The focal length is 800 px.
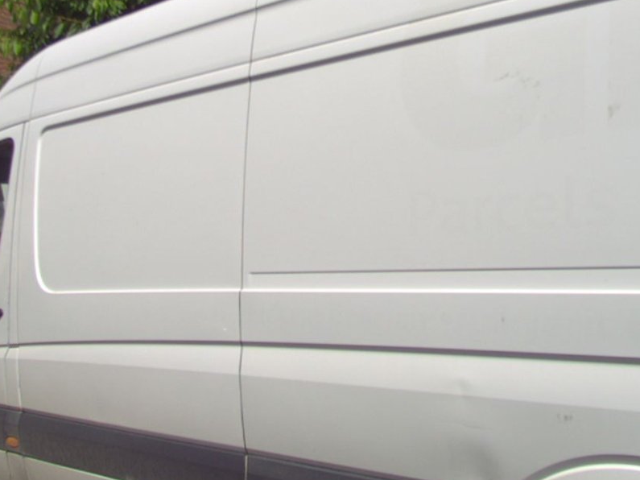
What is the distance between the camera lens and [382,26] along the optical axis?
2.60 metres

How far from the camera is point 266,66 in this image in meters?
2.93

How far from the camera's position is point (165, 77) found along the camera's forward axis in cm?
326

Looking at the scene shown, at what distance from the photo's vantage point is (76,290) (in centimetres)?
350

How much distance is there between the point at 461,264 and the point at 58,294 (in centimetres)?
200

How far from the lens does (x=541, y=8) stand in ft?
7.50

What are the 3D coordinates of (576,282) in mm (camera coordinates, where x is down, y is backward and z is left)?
(107, -2148, -674)

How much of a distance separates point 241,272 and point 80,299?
940 millimetres

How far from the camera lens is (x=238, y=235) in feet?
9.66

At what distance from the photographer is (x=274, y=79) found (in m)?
2.89

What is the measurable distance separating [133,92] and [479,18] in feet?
5.27

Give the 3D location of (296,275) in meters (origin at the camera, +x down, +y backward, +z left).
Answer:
(0.12, -2.76, 0.08)

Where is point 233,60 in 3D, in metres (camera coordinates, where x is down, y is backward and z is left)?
(-0.66, -3.03, 0.33)

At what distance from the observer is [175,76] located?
3.23 m

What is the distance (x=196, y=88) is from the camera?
315 centimetres

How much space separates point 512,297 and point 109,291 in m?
1.80
